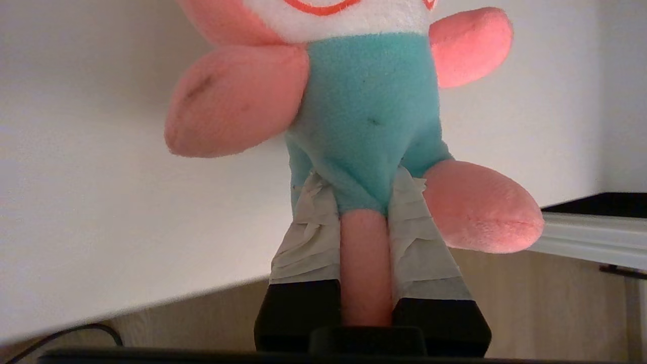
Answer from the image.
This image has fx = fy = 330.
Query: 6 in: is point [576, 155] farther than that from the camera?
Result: Yep
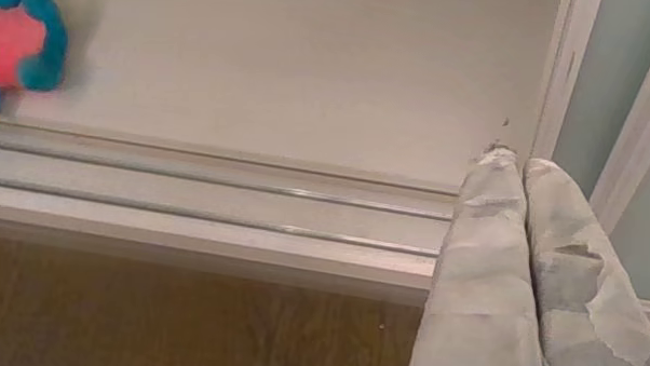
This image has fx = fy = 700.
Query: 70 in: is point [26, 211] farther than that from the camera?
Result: Nope
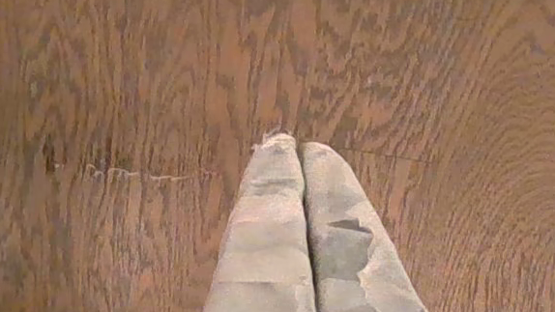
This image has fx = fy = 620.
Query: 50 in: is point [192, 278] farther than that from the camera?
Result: Nope
